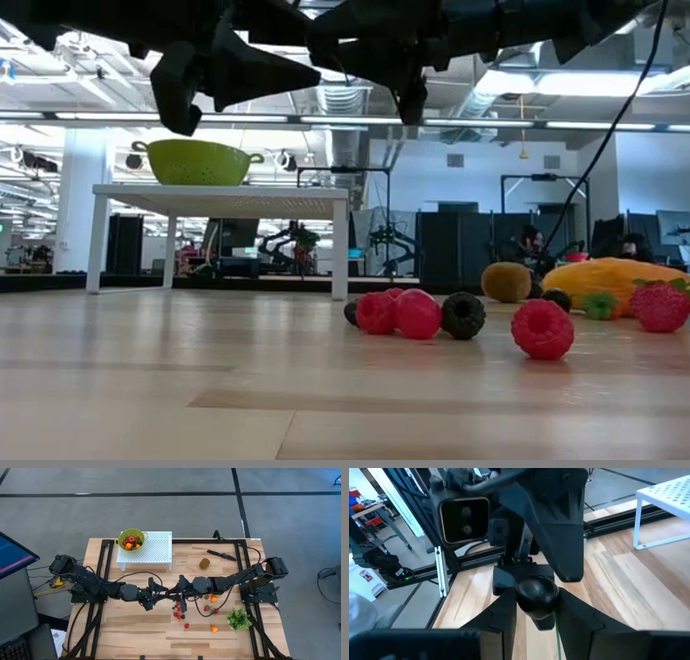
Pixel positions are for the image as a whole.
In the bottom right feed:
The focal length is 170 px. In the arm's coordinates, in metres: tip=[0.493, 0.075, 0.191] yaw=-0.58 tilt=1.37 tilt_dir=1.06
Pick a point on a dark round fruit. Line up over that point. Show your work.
Dark round fruit: pixel (536, 593)
Where the gripper would land: (536, 593)
Error right in the picture ≈ 0.002 m
Error up in the picture ≈ -0.013 m
Picture right, in the arm's axes = (cos(yaw), sin(yaw)) = (cos(-0.58), sin(-0.58)) = (0.836, -0.548)
Picture up, in the arm's axes = (-sin(yaw), cos(yaw)) = (0.548, 0.836)
Move = error right × picture right + error up × picture up = 0.002 × (0.836, -0.548) + (-0.013) × (0.548, 0.836) = (-0.005, -0.012) m
New position = tip + move = (0.493, 0.075) + (-0.005, -0.012) = (0.488, 0.063) m
Distance to move = √((-0.005)² + (-0.012)²) = 0.013 m
Lined up before moving (within 0.02 m)? 0.013 < 0.02, so yes
